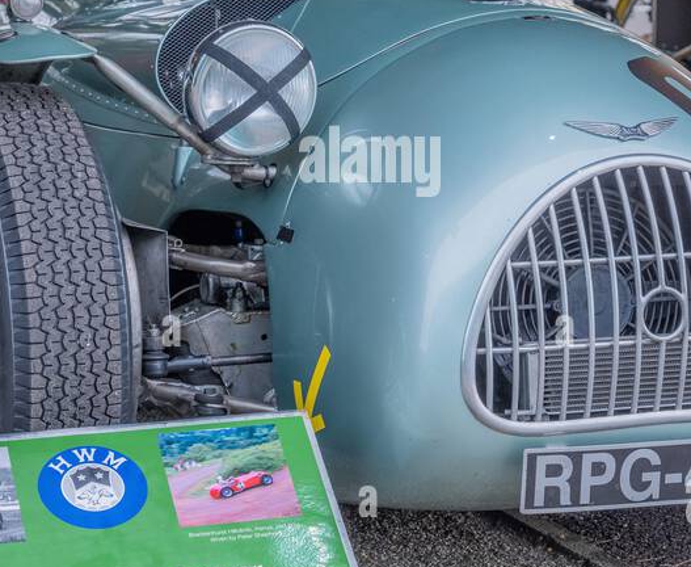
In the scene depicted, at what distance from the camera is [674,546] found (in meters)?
4.11

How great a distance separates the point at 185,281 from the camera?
4276 millimetres

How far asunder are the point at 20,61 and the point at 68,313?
0.57 metres

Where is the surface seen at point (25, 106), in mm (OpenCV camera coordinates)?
(-639, -352, 3872)

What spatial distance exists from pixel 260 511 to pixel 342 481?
0.78 feet

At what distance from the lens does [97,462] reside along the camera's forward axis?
3421 millimetres

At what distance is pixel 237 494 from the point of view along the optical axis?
11.3 ft

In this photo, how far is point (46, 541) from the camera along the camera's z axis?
10.8 ft

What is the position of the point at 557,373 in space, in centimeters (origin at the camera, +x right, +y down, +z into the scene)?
(38, 16, 350)

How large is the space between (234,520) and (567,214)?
0.83 m

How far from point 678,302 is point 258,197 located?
0.84m

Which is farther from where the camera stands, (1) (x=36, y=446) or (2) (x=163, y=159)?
(2) (x=163, y=159)

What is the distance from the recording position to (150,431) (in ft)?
11.4

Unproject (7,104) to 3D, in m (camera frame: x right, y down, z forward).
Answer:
(-0.68, -0.36, 3.89)

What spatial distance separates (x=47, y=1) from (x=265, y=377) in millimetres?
1544

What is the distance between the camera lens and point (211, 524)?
11.1 ft

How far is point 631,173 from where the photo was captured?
141 inches

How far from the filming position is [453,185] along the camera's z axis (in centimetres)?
349

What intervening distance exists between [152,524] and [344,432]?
410 millimetres
